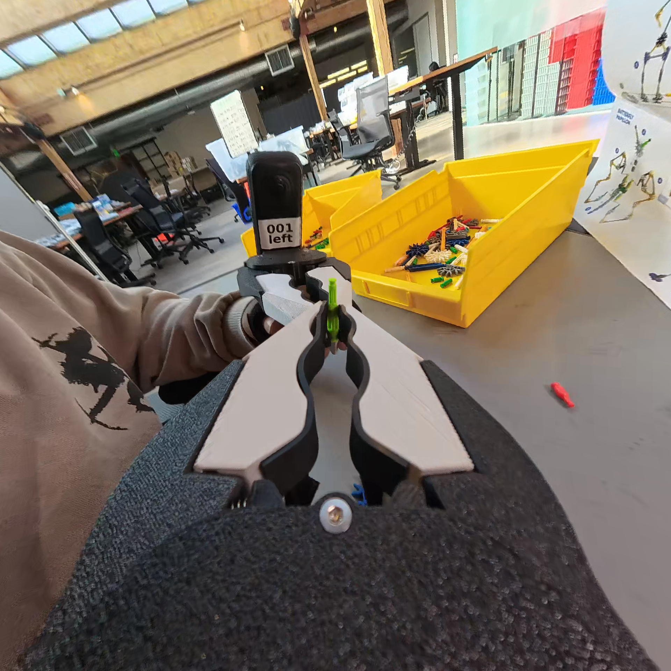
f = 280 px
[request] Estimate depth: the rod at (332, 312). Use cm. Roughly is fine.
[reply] About 13 cm from the camera.
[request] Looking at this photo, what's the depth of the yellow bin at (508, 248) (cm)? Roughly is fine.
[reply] Approximately 29 cm.
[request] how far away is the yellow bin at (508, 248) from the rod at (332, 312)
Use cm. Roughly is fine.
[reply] I get 26 cm.
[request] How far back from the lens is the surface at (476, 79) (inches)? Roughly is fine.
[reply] Approximately 183 in.
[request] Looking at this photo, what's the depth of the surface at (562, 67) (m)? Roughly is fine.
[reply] Close to 3.55 m.
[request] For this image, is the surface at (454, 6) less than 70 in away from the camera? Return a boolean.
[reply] false
